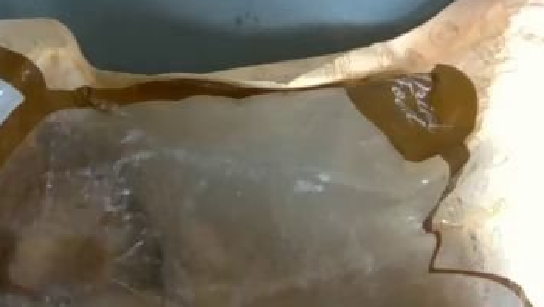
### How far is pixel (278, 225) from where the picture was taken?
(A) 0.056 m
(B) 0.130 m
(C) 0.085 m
C

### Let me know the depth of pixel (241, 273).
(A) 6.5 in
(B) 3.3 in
B

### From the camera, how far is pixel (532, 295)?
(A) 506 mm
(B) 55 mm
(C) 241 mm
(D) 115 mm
D

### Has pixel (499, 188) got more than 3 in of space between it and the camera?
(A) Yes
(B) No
A

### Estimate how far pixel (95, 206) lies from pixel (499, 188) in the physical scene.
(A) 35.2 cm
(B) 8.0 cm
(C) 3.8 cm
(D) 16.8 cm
B

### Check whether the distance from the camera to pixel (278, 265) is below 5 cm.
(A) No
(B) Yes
A

